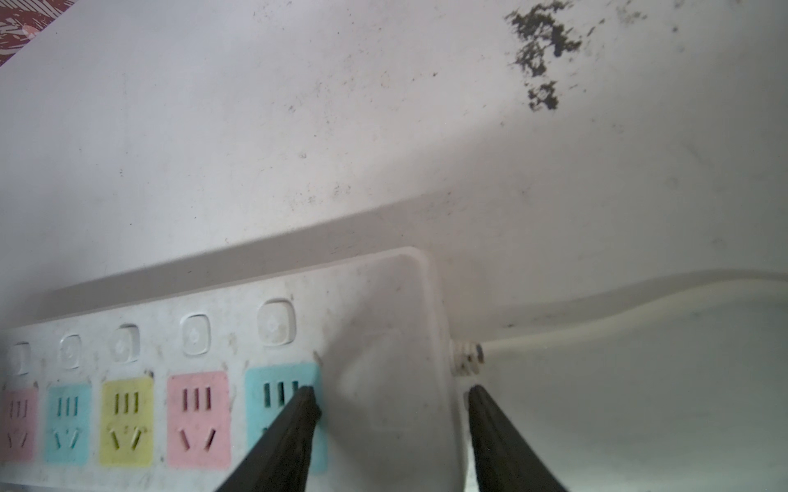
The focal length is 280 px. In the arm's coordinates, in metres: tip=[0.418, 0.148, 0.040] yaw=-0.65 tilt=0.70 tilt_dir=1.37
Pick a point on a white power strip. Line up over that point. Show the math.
White power strip: at (146, 390)
Where the gripper would land: (389, 399)
Error right in the picture ≈ -0.112 m
Error up in the picture ≈ -0.007 m (measured in the arm's xy plane; from this camera angle, the point appears above the landing spot)
Picture right, in the arm's axes = (cos(yaw), sin(yaw)) = (cos(-0.65), sin(-0.65)) = (0.796, -0.605)
Picture up, in the arm's axes = (-sin(yaw), cos(yaw)) = (0.605, 0.796)
Move = error right · picture right + error up · picture up = -0.112 · (0.796, -0.605) + (-0.007) · (0.605, 0.796) = (-0.093, 0.062) m
Target = tip + move = (0.418, 0.148) + (-0.093, 0.062) = (0.325, 0.210) m
Distance to move = √((-0.093)² + 0.062²) = 0.112 m
Already lined up (within 0.02 m)? 0.112 ≥ 0.02, so no
